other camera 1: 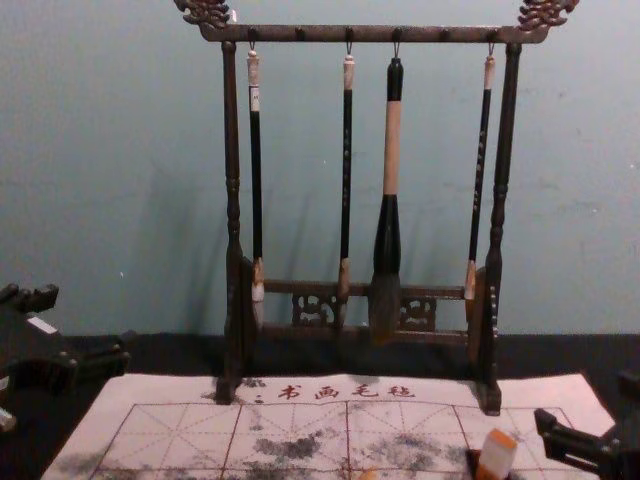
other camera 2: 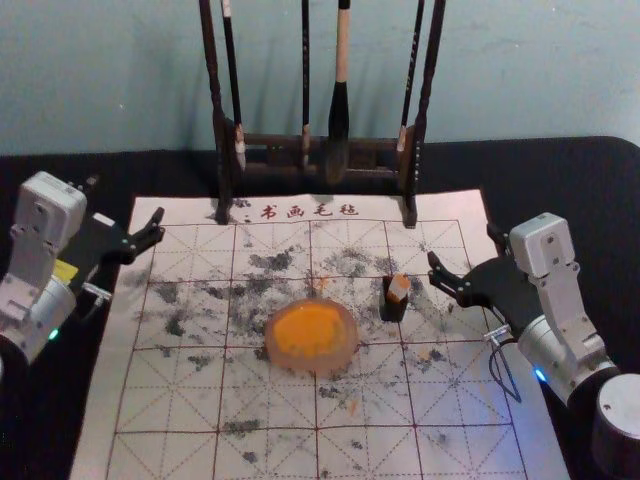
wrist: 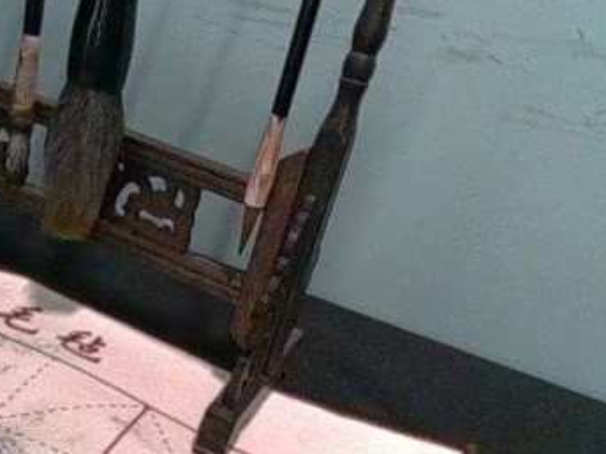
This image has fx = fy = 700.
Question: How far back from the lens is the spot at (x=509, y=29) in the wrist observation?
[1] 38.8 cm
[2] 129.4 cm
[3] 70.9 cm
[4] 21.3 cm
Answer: 1

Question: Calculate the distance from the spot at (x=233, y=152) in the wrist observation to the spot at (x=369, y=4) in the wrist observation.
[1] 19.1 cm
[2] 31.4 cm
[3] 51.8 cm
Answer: 1

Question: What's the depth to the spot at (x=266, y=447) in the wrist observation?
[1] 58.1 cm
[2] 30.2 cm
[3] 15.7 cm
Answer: 2

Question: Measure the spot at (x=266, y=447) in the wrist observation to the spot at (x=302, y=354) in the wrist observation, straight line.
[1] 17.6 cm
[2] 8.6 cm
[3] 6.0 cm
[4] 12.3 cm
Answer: 2

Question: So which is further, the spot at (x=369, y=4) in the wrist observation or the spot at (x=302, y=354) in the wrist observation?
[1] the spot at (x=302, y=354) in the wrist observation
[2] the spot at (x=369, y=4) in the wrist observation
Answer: 1

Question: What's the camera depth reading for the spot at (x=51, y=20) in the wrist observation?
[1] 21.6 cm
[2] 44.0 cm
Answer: 2

